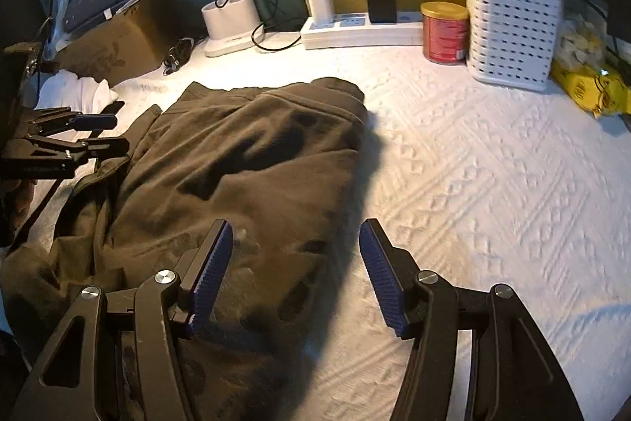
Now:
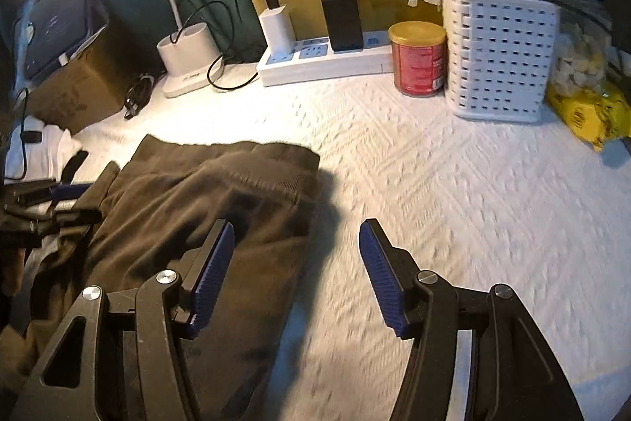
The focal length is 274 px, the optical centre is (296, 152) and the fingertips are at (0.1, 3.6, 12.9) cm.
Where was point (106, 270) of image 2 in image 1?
[148, 192]
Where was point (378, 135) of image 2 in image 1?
[411, 88]
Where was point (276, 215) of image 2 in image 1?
[334, 129]
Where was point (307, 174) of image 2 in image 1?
[357, 102]
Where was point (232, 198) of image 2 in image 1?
[293, 116]
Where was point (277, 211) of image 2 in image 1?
[335, 126]
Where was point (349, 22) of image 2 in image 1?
out of view
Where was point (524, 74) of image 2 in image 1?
[532, 46]
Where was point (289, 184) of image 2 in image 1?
[344, 107]
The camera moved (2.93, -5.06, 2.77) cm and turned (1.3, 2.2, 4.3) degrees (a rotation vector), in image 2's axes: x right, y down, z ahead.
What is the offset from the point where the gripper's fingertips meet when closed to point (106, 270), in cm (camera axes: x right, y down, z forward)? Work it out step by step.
Same point in image 1: (148, 192)
Lens distortion: too large to triangulate
Depth ≈ 16.6 cm
Right of the camera ≈ -15.4 cm
Down from the camera ≈ 9.6 cm
From the fingertips = (right, down, depth) - fingertips = (-15.4, 9.6, 16.6) - (0.1, 3.6, 12.9) = (-15.5, 6.0, 3.7) cm
Between the fingers? no
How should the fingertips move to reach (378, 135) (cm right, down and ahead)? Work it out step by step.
Same point in image 1: (411, 88)
Lens distortion: too large to triangulate
Depth ≈ 22.5 cm
Right of the camera ≈ 6.9 cm
Down from the camera ≈ -1.4 cm
From the fingertips = (right, down, depth) - fingertips = (6.9, -1.4, 22.5) - (0.1, 3.6, 12.9) = (6.8, -5.0, 9.6) cm
Between the fingers? no
